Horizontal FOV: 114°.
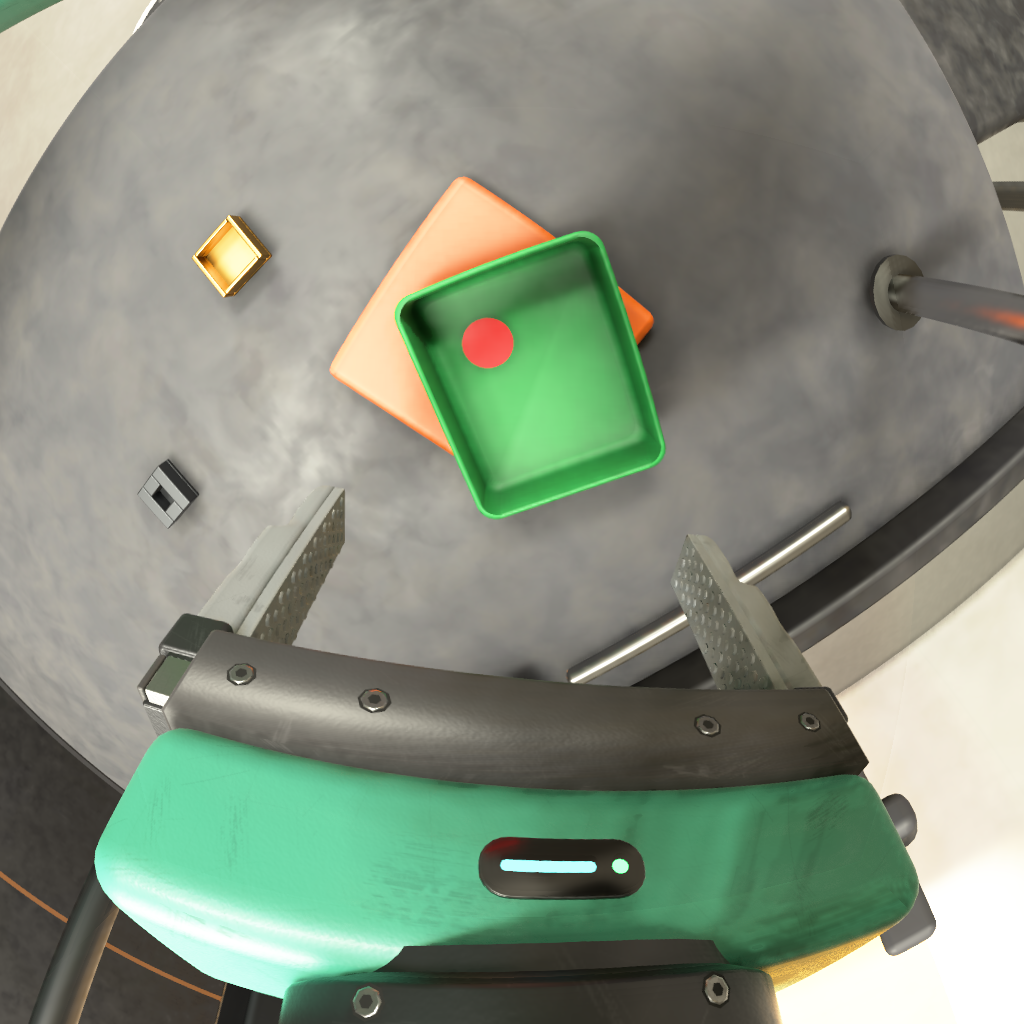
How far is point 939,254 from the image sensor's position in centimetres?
23.1

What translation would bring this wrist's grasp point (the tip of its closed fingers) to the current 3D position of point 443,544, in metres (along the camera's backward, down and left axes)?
(-0.160, 0.012, 0.045)

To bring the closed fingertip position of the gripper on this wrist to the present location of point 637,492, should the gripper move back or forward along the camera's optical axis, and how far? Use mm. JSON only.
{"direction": "forward", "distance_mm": 145}

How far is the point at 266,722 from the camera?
0.197 feet

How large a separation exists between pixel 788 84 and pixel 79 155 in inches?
17.50

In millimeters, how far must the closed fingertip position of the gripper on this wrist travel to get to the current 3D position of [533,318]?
135

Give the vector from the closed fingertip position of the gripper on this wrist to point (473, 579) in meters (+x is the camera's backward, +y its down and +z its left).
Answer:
(-0.172, 0.036, 0.027)

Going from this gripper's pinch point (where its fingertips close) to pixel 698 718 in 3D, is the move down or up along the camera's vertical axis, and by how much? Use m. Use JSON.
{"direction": "down", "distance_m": 0.024}

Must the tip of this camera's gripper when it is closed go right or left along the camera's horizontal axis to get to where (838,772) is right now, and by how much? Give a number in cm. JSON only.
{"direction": "right", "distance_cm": 5.2}

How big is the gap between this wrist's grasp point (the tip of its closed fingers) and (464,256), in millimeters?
157

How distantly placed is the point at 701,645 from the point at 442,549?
211 mm

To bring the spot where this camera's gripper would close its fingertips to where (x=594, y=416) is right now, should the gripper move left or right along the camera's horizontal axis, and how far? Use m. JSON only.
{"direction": "right", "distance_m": 0.043}

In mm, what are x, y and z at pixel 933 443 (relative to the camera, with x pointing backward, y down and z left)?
(-292, -51, -314)

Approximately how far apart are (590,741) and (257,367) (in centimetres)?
28.5

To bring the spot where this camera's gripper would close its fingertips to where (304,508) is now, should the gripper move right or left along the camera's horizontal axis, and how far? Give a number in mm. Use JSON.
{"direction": "left", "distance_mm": 61}

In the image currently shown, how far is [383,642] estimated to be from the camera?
1.185 feet

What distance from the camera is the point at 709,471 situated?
30.3 cm

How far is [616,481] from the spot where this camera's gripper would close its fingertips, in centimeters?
15.7

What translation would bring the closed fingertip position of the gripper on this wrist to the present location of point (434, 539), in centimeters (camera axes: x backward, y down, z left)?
(-15.8, 0.9, 5.0)

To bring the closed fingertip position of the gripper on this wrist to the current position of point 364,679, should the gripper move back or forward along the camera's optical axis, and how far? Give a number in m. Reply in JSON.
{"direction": "back", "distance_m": 0.093}
